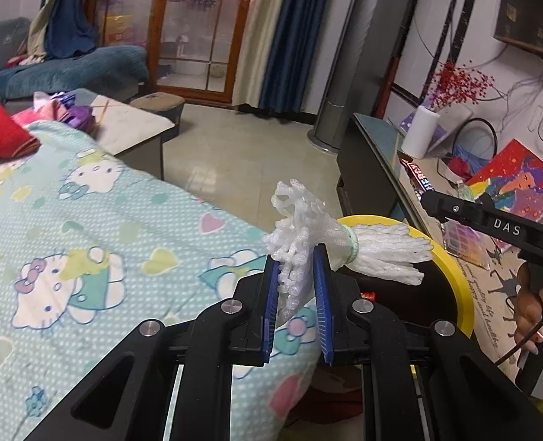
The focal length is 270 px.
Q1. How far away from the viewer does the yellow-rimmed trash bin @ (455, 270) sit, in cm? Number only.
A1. 35.3

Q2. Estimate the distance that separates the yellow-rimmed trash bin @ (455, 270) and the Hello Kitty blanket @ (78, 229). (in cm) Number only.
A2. 52.0

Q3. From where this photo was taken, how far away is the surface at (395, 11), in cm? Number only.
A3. 115.6

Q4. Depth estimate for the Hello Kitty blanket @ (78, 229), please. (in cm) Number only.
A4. 22.7

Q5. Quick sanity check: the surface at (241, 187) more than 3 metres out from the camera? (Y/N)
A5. N

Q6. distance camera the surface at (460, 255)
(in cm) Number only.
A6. 49.2

